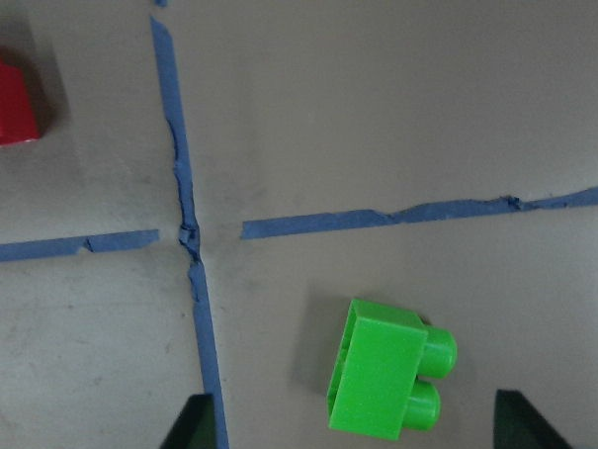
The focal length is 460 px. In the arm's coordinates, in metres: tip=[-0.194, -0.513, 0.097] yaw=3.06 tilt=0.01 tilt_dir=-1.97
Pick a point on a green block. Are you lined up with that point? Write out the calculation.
Green block: pixel (377, 396)
Where the gripper would land: (338, 319)
Gap right in the picture ≈ 0.018 m
Gap up in the picture ≈ -0.032 m
Picture right, in the arm's axes = (cos(yaw), sin(yaw)) = (cos(3.06), sin(3.06)) = (-0.997, 0.082)
Picture up, in the arm's axes = (-sin(yaw), cos(yaw)) = (-0.082, -0.997)
Move = gap right × picture right + gap up × picture up = 0.018 × (-0.997, 0.082) + (-0.032) × (-0.082, -0.997) = (-0.015, 0.033) m
Target = tip + move = (-0.194, -0.513) + (-0.015, 0.033) = (-0.209, -0.480) m
Length of the move = √((-0.015)² + 0.033²) = 0.036 m
Lined up (within 0.02 m)? 0.036 ≥ 0.02, so no
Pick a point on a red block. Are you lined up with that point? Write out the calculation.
Red block: pixel (18, 128)
Where the gripper would land: (338, 319)
Gap right in the picture ≈ -0.158 m
Gap up in the picture ≈ 0.108 m
Picture right, in the arm's axes = (cos(yaw), sin(yaw)) = (cos(3.06), sin(3.06)) = (-0.997, 0.082)
Picture up, in the arm's axes = (-sin(yaw), cos(yaw)) = (-0.082, -0.997)
Move = gap right × picture right + gap up × picture up = -0.158 × (-0.997, 0.082) + 0.108 × (-0.082, -0.997) = (0.149, -0.121) m
Target = tip + move = (-0.194, -0.513) + (0.149, -0.121) = (-0.045, -0.634) m
Length of the move = √(0.149² + (-0.121)²) = 0.192 m
Lined up (within 0.02 m)? 0.192 ≥ 0.02, so no
